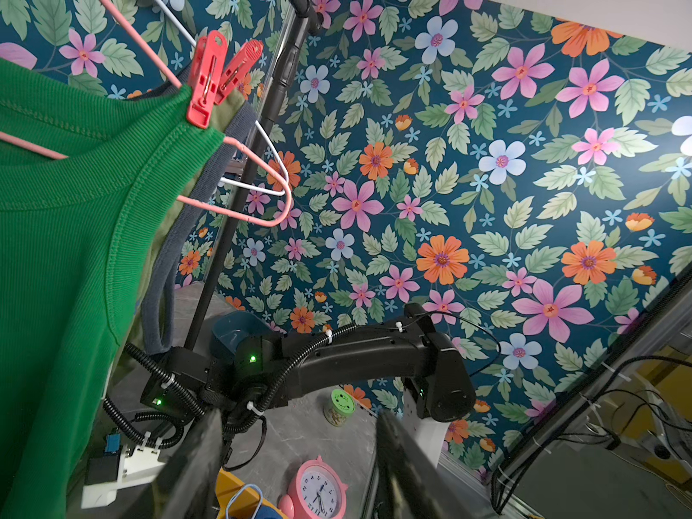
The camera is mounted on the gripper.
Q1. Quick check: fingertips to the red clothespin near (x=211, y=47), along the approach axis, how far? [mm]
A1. roughly 151 mm

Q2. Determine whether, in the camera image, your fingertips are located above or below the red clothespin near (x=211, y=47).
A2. below

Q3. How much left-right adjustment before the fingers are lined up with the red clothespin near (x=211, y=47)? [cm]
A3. 5.6 cm to the left

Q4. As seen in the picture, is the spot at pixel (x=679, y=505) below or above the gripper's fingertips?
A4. below

